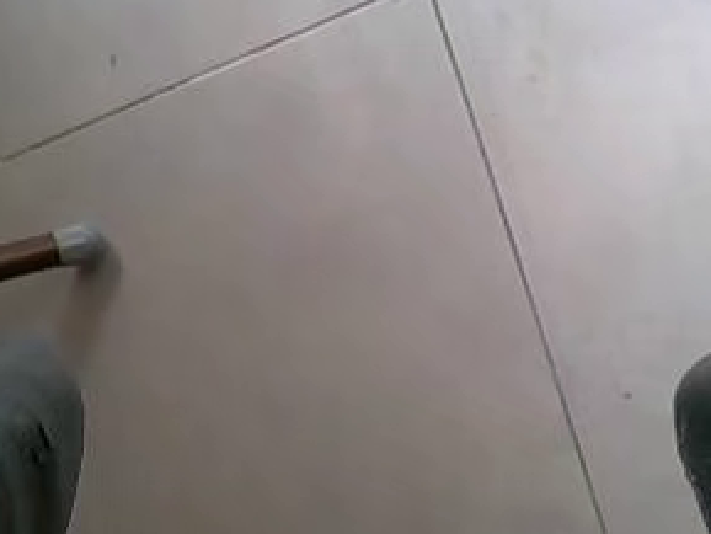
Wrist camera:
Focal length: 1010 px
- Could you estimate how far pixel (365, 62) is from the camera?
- 58.1 centimetres
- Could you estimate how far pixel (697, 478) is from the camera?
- 9.9 centimetres
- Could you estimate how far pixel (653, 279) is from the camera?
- 55.2 centimetres
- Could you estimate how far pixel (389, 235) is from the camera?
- 58.7 centimetres
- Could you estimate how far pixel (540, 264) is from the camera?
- 56.7 centimetres
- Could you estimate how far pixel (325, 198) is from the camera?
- 59.4 centimetres
